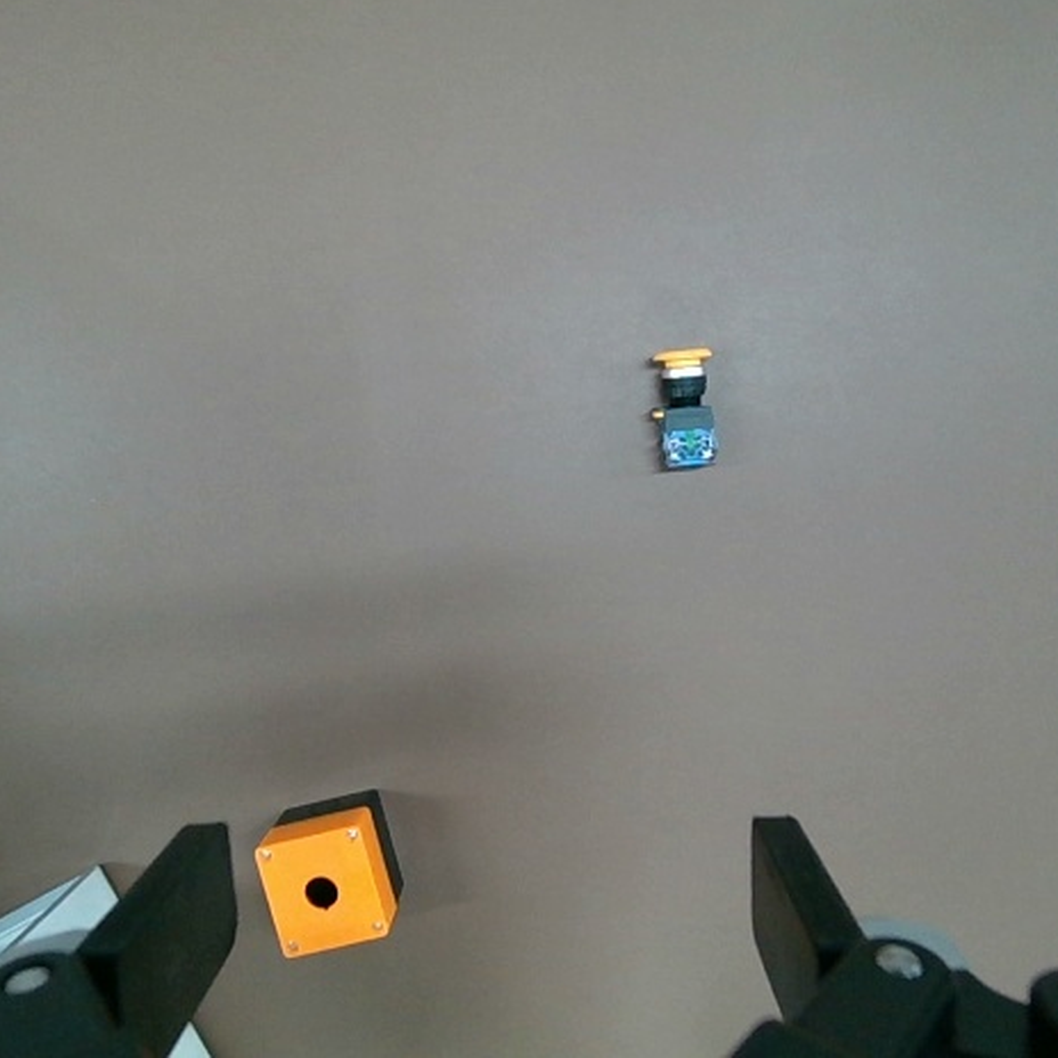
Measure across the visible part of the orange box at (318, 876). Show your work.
Actual size ≈ 8.5 cm
Edges: (266, 890), (394, 858)
Size in the image = sqrt((394 - 266)^2 + (890 - 858)^2) = 132 px
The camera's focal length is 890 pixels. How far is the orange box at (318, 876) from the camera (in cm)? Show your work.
Depth = focal length * actual size / size in the image = 890 * 8.5 / 132 = 57.3 cm
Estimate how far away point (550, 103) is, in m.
0.586
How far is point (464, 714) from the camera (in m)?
0.626
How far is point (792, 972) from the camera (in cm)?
12.5
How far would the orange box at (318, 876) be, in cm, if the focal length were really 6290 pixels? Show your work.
Depth = focal length * actual size / size in the image = 6290 * 8.5 / 132 = 405.0 cm
